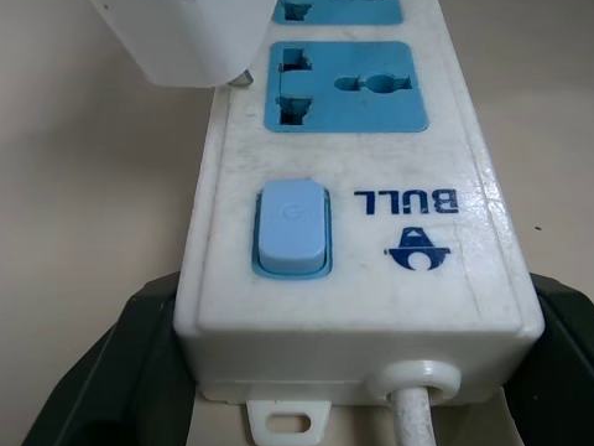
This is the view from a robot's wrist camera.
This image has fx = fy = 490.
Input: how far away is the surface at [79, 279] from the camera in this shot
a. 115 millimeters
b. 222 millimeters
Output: a
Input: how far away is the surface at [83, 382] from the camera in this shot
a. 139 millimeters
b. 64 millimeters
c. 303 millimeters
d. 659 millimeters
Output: b
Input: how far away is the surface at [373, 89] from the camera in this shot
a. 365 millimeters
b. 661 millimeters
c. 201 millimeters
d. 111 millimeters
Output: d
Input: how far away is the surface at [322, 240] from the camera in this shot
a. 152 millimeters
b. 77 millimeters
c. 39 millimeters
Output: b
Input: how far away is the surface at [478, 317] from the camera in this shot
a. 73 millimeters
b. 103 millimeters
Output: a
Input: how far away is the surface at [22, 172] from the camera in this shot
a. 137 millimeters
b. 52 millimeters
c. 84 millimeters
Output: a
